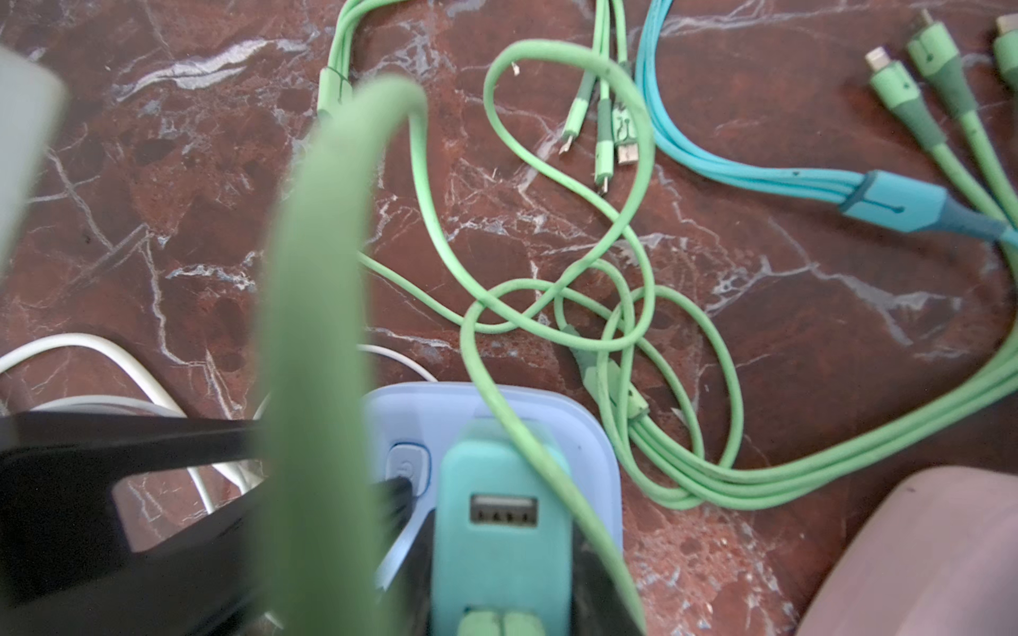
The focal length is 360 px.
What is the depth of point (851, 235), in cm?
13.2
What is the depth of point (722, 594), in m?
0.126
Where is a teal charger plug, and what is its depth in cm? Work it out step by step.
Position in the image: (503, 522)
Endpoints: (434, 527), (572, 529)
Span in the image = √((572 − 434)² + (529 − 527)²) = 138 px
True span ≈ 2.5 cm
Depth = focal length × true span / span in the image = 360 × 2.5 / 138 = 6.5 cm
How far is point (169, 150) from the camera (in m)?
0.198
